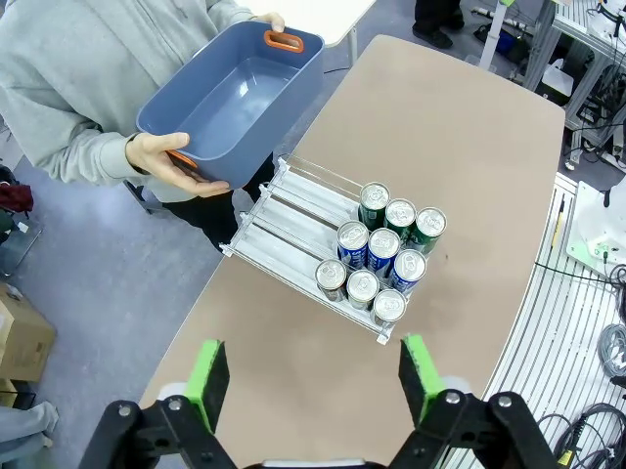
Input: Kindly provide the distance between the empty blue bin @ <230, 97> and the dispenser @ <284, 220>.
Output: 278 mm
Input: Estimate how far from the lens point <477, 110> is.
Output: 791 mm
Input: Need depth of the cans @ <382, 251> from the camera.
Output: 550 mm
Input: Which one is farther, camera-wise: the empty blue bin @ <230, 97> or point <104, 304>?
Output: point <104, 304>
